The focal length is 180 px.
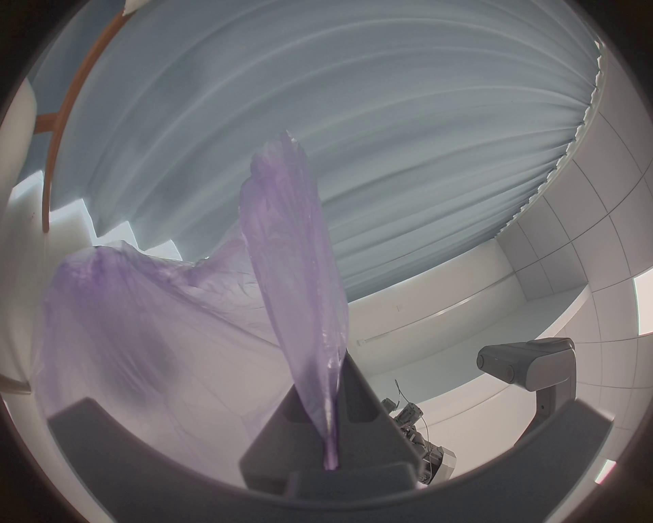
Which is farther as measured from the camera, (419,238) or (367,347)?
(367,347)

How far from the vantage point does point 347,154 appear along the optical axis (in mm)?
472

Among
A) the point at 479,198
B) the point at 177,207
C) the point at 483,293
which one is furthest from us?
the point at 483,293

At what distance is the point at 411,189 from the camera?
0.672m

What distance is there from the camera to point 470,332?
5.798ft

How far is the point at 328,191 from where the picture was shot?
52.8cm

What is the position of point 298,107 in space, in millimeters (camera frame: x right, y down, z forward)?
(-59, -332, 302)

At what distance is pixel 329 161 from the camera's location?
482 millimetres

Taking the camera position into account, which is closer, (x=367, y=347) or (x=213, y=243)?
(x=213, y=243)

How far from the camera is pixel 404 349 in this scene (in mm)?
1965

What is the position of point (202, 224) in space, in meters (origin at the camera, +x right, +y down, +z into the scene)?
(-0.447, -0.132, 0.547)

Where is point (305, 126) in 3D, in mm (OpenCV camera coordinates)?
(-45, -291, 321)

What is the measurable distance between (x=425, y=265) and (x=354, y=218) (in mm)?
1503

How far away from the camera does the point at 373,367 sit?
2.021m

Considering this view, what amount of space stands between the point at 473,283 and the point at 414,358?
1235 mm

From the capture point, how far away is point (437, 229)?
42.70 inches

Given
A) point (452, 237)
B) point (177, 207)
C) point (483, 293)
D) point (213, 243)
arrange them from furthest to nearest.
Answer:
point (483, 293), point (452, 237), point (213, 243), point (177, 207)

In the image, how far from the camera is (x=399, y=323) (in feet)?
6.774

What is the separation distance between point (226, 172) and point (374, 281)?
159.5cm

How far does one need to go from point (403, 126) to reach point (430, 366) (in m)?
2.265

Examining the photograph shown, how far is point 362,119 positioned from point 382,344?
7.527 feet

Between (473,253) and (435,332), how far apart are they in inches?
45.87
